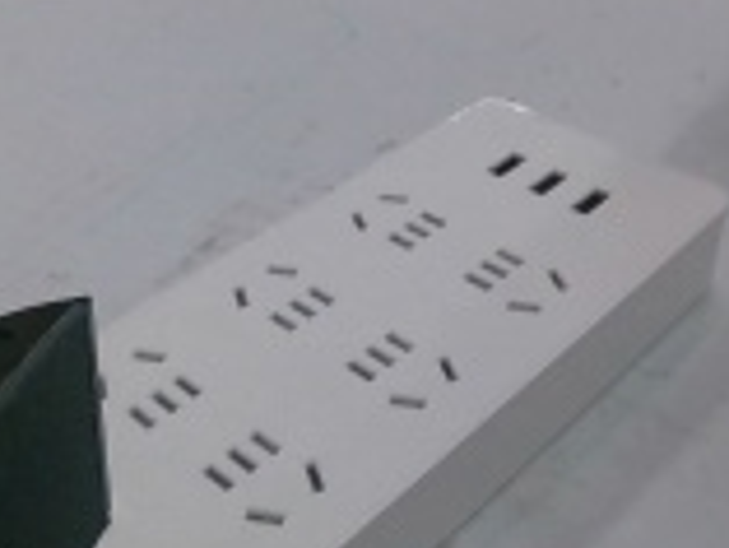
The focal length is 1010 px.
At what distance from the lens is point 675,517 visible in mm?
228

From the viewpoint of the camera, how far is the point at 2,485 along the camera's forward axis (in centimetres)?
8.1

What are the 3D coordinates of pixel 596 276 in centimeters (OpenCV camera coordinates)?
(5.7, 0.1, 25.0)

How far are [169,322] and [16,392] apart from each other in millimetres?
157

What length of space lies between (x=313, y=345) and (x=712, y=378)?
0.11 metres

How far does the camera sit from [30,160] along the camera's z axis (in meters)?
0.36

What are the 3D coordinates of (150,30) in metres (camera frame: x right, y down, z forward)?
(-0.091, -0.103, 0.439)

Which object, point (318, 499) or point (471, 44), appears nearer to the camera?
point (318, 499)

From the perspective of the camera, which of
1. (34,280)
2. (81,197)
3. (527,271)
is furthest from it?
(81,197)

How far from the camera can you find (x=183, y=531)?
0.628 feet

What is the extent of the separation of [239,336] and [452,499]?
6.2 cm

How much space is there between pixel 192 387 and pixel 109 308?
0.259 ft

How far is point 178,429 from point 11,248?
0.13 metres

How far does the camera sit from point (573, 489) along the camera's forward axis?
0.23 meters

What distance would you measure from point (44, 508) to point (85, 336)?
0.071 feet

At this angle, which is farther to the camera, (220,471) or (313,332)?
(313,332)

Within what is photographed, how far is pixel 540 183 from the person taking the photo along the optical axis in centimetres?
28.4

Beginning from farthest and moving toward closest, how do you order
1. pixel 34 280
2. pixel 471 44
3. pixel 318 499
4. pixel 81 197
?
pixel 471 44, pixel 81 197, pixel 34 280, pixel 318 499

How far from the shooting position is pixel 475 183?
0.28m

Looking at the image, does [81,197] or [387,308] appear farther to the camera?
[81,197]

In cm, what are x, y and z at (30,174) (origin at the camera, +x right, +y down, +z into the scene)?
(-11.6, -3.4, 35.1)

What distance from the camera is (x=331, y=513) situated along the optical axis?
0.20 metres

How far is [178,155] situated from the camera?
1.171 ft
